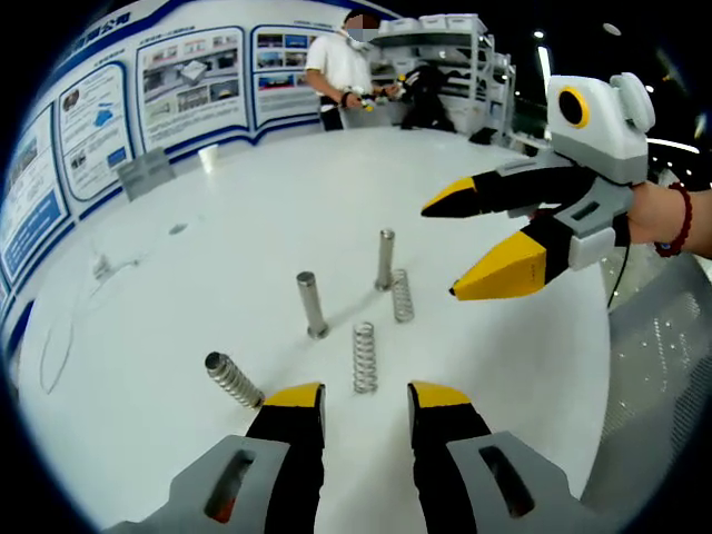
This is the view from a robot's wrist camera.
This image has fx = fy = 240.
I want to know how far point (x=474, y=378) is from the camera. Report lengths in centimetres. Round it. 14 cm
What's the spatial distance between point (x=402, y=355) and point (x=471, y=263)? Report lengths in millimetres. 143 mm
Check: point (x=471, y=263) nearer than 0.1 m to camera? nope
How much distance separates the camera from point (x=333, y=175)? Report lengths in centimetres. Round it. 47 cm
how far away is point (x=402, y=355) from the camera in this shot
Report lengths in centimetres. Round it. 16 cm
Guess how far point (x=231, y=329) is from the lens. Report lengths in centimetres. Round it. 18 cm
